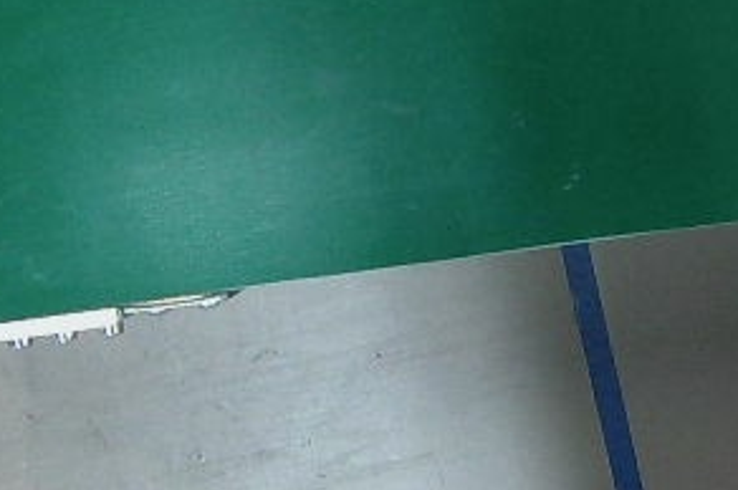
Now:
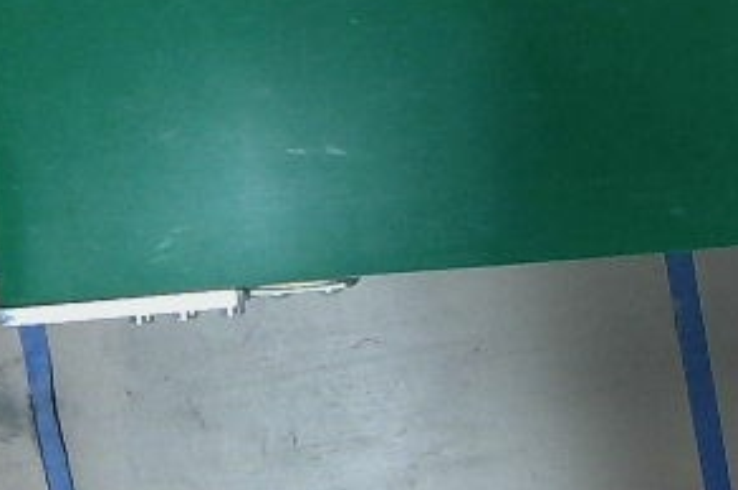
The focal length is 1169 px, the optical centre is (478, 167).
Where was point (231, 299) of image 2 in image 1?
[108, 318]
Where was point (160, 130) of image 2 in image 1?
[25, 150]
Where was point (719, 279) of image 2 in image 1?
[618, 272]
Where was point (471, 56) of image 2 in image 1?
[335, 60]
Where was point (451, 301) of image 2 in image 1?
[349, 308]
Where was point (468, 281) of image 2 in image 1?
[366, 287]
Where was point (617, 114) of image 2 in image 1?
[486, 112]
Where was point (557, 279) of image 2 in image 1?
[455, 280]
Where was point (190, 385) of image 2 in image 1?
[92, 406]
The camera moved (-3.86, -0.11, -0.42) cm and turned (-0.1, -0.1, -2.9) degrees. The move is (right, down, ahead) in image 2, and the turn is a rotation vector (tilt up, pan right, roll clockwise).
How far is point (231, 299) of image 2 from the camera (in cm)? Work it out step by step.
Same point in image 1: (108, 318)
Lens distortion: small
With the camera's turn undone = (108, 318) rotated by (0.1, 0.1, 2.9) degrees = (103, 297)
Parallax in x = 103 - 231 = -128 px
Pixels from centre = 103 - 478 = -375 px
Depth = (focal length * move right - pixels from centre * move ahead) / parallax = (1169 * (-3.86) - (-375) * (-0.42)) / (-128) = (-4512.34 - 157.5) / (-128) = -4669.84 / (-128) = 36.5 cm
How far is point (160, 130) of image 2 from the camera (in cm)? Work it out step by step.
Same point in image 1: (25, 150)
Lens distortion: small
With the camera's turn undone = (25, 150) rotated by (0.1, 0.1, 2.9) degrees = (29, 125)
Parallax in x = 29 - 160 = -131 px
Pixels from centre = 29 - 478 = -449 px
Depth = (focal length * move right - pixels from centre * move ahead) / parallax = (1169 * (-3.86) - (-449) * (-0.42)) / (-131) = (-4512.34 - 188.58) / (-131) = -4700.92 / (-131) = 35.9 cm
